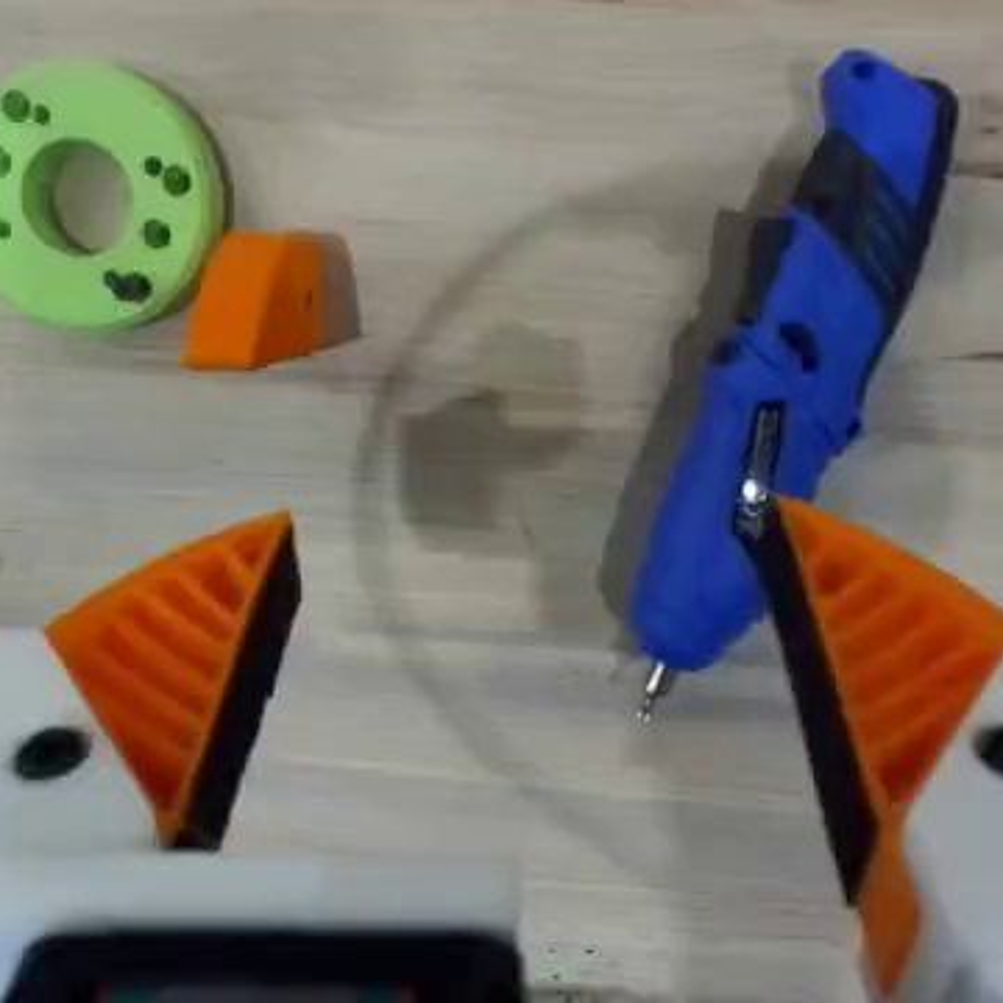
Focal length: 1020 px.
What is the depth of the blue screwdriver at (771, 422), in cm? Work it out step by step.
True size ~ 20.2 cm
Endpoints: (678, 671), (902, 74)
Apparent size = sqrt((902 - 678)**2 + (671 - 74)**2) = 638 px
Distance from the camera = focal length * true size / apparent size = 1020 * 20.2 / 638 = 32.3 cm
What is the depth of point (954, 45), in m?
0.342
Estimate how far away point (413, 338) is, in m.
0.366
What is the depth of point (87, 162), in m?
0.357
